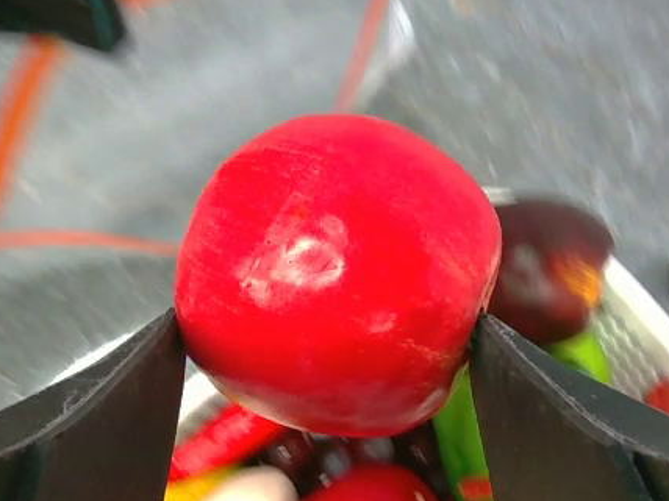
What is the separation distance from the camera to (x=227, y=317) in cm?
12.4

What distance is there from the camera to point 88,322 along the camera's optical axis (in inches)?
15.81

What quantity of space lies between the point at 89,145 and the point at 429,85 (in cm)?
24.7

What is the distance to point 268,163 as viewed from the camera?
130mm

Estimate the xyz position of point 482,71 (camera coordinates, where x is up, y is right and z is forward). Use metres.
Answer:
(0.133, 0.110, 0.452)

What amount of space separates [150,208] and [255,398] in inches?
12.31

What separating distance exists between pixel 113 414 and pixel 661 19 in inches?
20.12

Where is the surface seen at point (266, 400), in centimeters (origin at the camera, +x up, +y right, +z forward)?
(-3.2, -1.5, 13.1)

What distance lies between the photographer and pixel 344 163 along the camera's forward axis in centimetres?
12.7

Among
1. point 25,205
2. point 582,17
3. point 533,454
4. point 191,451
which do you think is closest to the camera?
point 533,454

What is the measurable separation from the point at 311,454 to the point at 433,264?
22.8 centimetres

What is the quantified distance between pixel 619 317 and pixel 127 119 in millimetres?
347

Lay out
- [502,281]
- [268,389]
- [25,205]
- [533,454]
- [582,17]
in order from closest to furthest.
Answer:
[533,454] < [268,389] < [502,281] < [25,205] < [582,17]

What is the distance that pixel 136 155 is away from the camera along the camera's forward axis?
16.84 inches

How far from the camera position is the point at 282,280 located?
11.9 centimetres

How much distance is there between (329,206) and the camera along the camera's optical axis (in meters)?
0.122

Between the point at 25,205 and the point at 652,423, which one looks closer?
the point at 652,423

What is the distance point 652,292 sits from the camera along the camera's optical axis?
1.378 ft

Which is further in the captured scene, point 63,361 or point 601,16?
point 601,16

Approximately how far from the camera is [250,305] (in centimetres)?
12.1

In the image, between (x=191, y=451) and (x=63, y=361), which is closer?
(x=191, y=451)

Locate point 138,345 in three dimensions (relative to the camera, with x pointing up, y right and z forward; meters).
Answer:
(-0.019, -0.039, 0.122)

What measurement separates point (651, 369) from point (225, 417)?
0.237m
